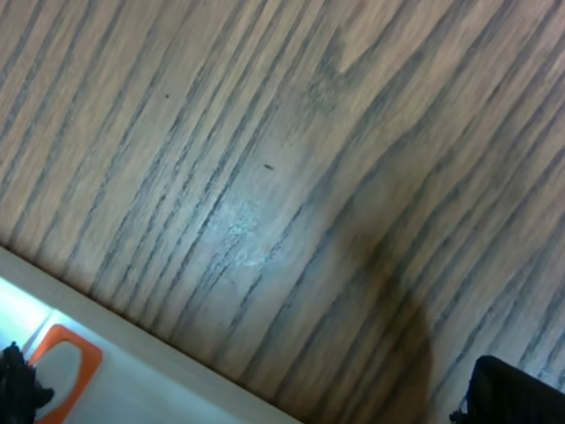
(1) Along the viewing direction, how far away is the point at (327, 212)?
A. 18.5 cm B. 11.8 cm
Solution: B. 11.8 cm
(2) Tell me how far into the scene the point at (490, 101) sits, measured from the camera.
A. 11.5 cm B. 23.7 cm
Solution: A. 11.5 cm
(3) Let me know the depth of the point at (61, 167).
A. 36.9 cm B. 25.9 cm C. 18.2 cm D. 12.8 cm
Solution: D. 12.8 cm
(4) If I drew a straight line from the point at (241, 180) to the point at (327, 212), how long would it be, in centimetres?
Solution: 2.5 cm.
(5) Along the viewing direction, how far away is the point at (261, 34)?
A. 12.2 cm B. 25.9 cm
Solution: A. 12.2 cm
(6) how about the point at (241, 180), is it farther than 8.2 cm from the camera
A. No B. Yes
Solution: B. Yes
